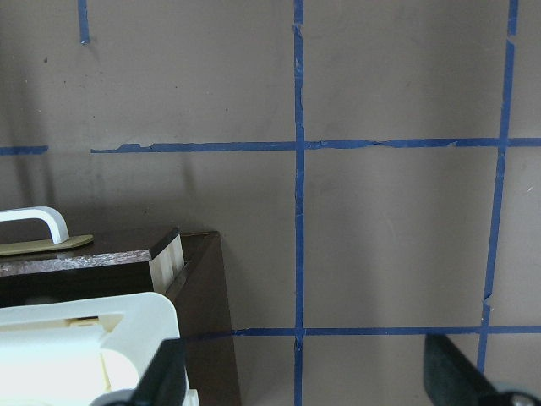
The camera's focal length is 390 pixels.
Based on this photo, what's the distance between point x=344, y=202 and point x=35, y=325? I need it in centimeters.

34.0 cm.

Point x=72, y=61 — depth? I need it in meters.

0.452 m.

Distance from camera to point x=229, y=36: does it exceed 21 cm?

Yes.

